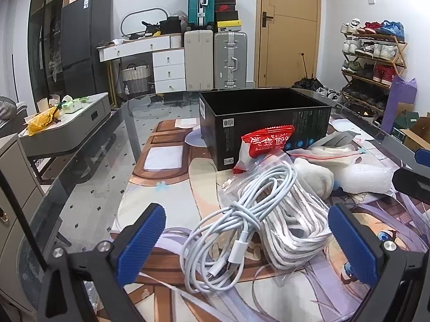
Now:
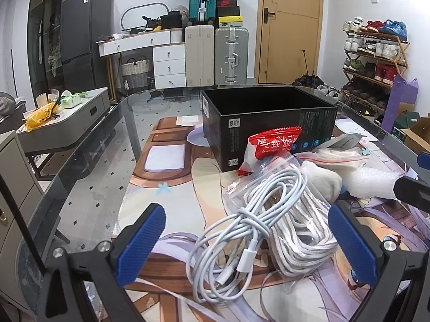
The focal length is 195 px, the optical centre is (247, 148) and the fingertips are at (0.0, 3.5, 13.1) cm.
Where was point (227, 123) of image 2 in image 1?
[222, 122]
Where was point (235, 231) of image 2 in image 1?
[226, 223]
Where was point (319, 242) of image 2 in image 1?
[310, 235]
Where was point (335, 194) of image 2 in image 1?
[327, 190]
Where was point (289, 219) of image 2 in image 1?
[281, 213]
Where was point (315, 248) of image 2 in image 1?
[305, 241]
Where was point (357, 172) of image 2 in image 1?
[349, 168]
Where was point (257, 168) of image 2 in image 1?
[251, 165]
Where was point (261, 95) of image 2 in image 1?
[255, 95]
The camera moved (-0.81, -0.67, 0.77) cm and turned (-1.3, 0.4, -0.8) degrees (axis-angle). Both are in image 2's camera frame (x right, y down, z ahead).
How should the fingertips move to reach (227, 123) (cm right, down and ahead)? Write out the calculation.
Same point in image 1: (222, 122)
Lens distortion: small
With the camera's turn undone = (222, 122) rotated by (1.3, -0.4, 0.8) degrees = (221, 117)
Shift in x = 221 - 227 = -6 px, too small to triangulate
Depth ≈ 20.5 cm
Right of the camera = (x - centre x) * depth / focal length = (227 - 247) * 20.5 / 195 = -2.1 cm
Down from the camera = (y - centre y) * depth / focal length = (123 - 148) * 20.5 / 195 = -2.6 cm
Offset = (right, down, depth) - fingertips = (-2.1, -2.6, 20.5) - (0.0, 3.5, 13.1) = (-2.1, -6.1, 7.4) cm
If I closed now, would that point be between the fingertips? no
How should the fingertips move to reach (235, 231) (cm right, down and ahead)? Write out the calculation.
Same point in image 1: (226, 223)
Lens distortion: too large to triangulate
Depth ≈ 12.3 cm
Right of the camera ≈ -0.8 cm
Down from the camera ≈ 5.7 cm
Offset = (right, down, depth) - fingertips = (-0.8, 5.7, 12.3) - (0.0, 3.5, 13.1) = (-0.8, 2.2, -0.8) cm
If I closed now, would that point be between the fingertips? no
